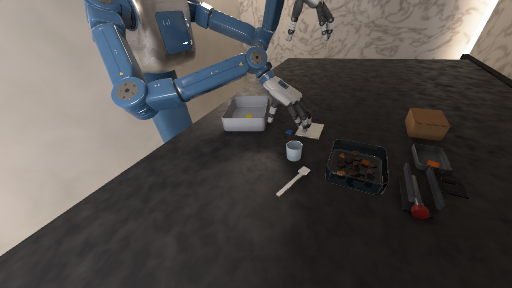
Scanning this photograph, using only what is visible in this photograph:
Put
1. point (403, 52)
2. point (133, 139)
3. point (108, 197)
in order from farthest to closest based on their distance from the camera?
point (403, 52), point (133, 139), point (108, 197)

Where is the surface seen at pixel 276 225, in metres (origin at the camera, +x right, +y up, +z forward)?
(0.052, -0.209, 0.465)

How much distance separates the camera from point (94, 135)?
1522 millimetres

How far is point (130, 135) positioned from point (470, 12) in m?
3.63

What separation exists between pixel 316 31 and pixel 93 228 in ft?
9.85

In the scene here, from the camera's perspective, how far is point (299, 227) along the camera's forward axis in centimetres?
45.6

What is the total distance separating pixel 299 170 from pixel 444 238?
0.36 meters

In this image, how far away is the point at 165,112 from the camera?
1265mm

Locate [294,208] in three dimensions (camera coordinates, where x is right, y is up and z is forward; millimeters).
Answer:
(106, -177, 500)

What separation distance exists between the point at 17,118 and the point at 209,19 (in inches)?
53.62

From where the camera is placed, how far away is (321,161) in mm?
640

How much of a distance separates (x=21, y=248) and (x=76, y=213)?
12.0 centimetres

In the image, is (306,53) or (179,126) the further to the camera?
(306,53)

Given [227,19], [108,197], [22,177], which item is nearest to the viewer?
[108,197]

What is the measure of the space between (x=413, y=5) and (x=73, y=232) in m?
3.21

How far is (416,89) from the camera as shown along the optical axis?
41.39 inches

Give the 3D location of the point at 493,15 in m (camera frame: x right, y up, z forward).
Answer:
(2.005, 1.085, 1.534)

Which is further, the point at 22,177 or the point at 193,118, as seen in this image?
the point at 193,118

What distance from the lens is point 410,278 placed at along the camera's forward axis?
35.4 cm

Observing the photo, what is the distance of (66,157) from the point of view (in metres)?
1.39

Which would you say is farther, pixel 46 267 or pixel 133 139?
pixel 133 139

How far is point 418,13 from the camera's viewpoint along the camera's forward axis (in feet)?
6.58

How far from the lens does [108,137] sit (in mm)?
1616
